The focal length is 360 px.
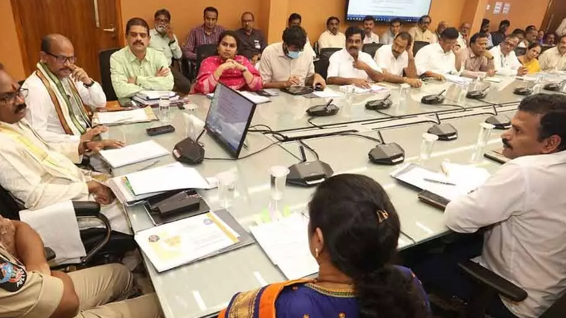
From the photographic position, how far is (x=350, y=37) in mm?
3763

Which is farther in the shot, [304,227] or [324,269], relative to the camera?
[304,227]

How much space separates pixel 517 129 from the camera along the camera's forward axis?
158 centimetres

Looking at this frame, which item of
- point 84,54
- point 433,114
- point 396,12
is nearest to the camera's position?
point 433,114

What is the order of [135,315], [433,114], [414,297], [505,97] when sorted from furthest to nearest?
[505,97], [433,114], [135,315], [414,297]

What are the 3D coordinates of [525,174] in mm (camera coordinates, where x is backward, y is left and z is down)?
(-1384, -842, 57)

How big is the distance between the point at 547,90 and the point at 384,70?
156 centimetres

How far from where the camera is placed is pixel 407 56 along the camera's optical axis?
14.3 feet

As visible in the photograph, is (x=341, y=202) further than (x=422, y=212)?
No

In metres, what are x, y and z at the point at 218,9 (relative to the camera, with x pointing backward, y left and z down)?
(-5.42, 0.98, -2.20)

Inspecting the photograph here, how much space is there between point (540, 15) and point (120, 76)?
35.0 ft

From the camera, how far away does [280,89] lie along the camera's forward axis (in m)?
3.31

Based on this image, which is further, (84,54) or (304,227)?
(84,54)

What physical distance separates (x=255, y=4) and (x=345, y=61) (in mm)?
2477

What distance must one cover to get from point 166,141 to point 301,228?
1029 millimetres

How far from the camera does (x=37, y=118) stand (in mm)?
2036

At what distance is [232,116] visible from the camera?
184 centimetres

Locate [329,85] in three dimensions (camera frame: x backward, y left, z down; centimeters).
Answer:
(-360, -43, -70)

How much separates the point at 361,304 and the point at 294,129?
1699 mm

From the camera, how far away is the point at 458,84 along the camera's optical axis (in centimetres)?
391

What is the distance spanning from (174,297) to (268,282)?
0.90 feet

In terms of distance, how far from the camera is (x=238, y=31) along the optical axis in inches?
209

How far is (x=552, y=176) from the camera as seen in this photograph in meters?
1.39
